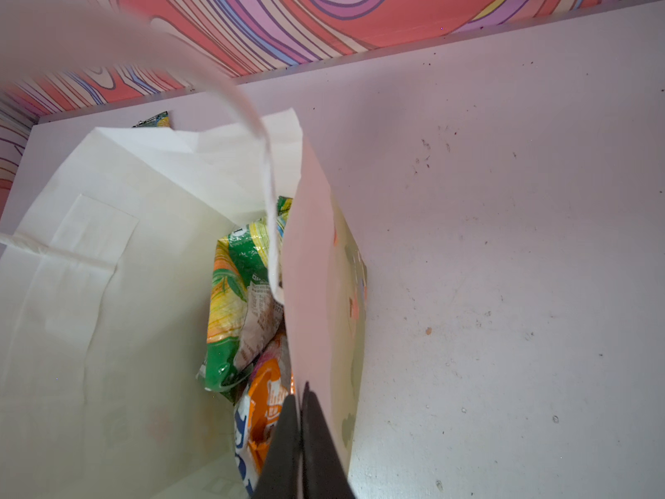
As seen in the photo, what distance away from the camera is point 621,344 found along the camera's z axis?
1.022ft

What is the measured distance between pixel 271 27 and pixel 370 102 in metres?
0.200

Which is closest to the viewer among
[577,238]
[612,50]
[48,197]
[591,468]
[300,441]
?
[300,441]

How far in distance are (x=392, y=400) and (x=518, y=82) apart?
1.359ft

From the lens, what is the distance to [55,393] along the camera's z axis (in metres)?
0.146

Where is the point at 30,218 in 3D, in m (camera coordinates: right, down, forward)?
(-0.173, -0.016, 0.139)

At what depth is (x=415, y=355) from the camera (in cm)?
33.0

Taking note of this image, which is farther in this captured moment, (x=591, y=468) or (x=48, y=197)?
(x=591, y=468)

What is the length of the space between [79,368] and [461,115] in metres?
0.478

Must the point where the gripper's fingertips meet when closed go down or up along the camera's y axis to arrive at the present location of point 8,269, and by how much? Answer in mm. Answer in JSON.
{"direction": "up", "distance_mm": 40}

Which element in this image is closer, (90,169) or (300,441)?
(300,441)

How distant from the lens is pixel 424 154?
0.397m

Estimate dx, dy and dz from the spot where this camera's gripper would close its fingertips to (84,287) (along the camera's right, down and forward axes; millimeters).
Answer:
(-152, -27, 70)

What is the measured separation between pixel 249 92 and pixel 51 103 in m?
0.483

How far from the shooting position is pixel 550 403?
304 millimetres

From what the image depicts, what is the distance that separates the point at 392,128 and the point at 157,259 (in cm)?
34.9

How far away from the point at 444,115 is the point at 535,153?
4.60 inches

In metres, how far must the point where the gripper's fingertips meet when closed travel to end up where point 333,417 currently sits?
0.065

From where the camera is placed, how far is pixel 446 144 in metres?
0.396

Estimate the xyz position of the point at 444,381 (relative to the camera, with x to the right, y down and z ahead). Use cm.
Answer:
(11.8, 13.3, 32.0)

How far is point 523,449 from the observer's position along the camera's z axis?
0.297 meters

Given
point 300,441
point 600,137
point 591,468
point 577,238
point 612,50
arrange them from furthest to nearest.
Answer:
point 612,50 > point 600,137 > point 577,238 > point 591,468 > point 300,441

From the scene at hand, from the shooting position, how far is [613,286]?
326 millimetres

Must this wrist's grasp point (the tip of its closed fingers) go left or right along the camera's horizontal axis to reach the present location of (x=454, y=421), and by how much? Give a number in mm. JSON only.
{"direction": "right", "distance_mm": 136}

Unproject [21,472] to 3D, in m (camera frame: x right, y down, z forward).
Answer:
(-0.159, 0.107, 0.124)

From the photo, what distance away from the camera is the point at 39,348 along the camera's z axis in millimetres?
142

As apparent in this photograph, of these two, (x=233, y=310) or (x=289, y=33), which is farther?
(x=289, y=33)
